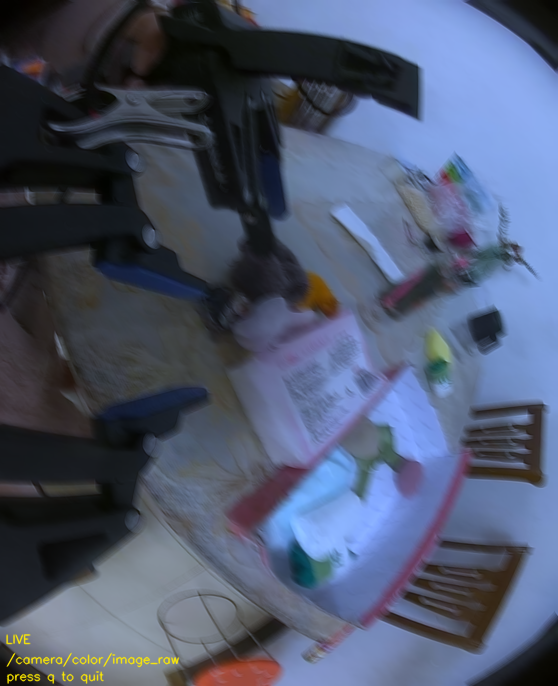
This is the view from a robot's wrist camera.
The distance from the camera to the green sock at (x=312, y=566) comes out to 6 inches.
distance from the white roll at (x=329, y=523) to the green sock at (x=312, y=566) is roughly 2 inches
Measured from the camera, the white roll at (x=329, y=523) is 7 inches away.
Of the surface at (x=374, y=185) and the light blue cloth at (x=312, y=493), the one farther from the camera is the surface at (x=374, y=185).
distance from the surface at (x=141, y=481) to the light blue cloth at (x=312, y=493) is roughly 6 inches
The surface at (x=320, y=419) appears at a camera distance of 8 inches.
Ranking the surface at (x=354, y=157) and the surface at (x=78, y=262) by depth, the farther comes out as the surface at (x=354, y=157).
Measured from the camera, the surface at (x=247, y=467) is 9 inches away.
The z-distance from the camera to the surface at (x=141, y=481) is 7 inches.
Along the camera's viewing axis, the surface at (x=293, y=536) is 7 inches out.
